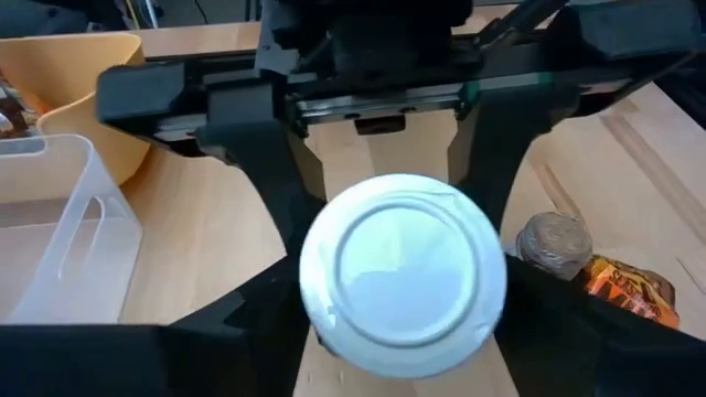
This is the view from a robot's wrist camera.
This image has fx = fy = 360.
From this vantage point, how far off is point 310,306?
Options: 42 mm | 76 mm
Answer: 76 mm
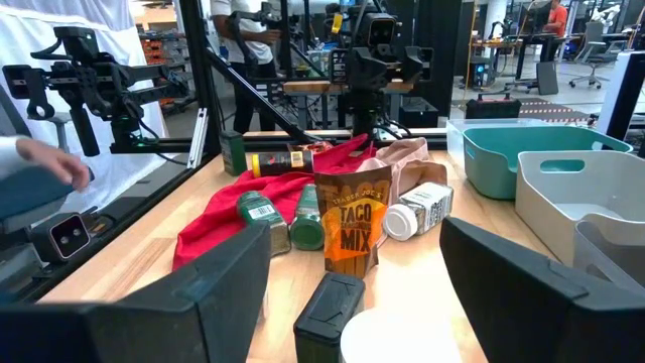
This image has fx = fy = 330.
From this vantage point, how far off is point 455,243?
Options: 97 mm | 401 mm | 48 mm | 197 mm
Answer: 97 mm
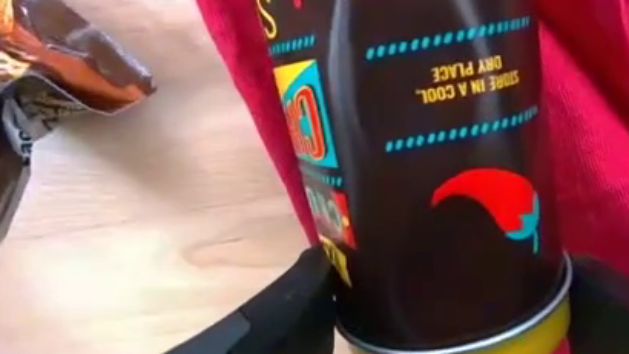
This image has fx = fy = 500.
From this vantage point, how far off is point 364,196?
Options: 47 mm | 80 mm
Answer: 80 mm
